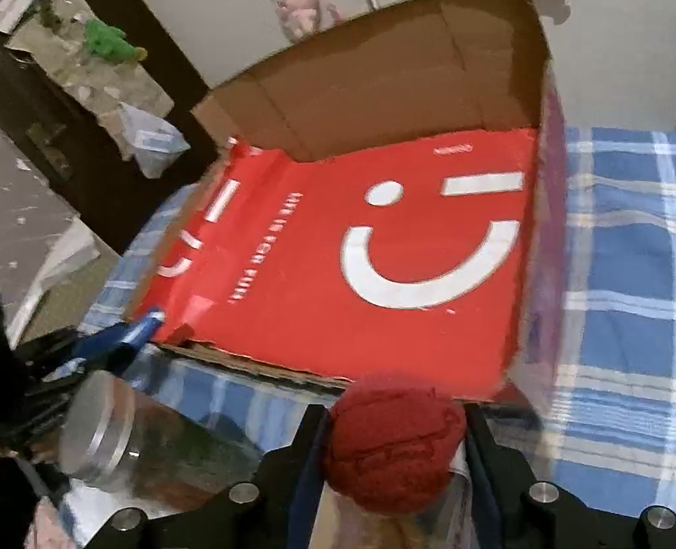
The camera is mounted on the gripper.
Would you say point (131, 336) lies more than 170 mm from where the camera is? (yes/no)
yes
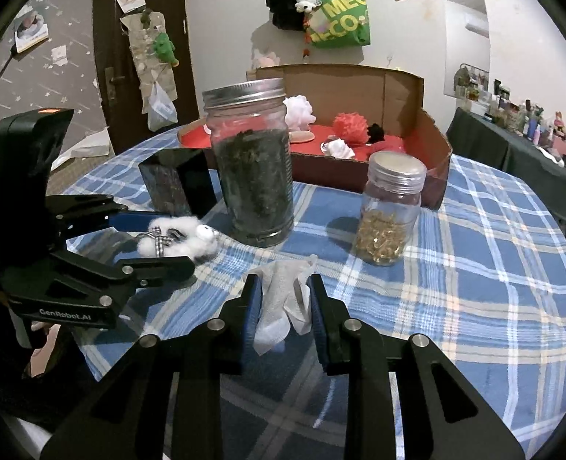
Would you say point (251, 242) lies more than 81 mm from where the camera is? (yes/no)
yes
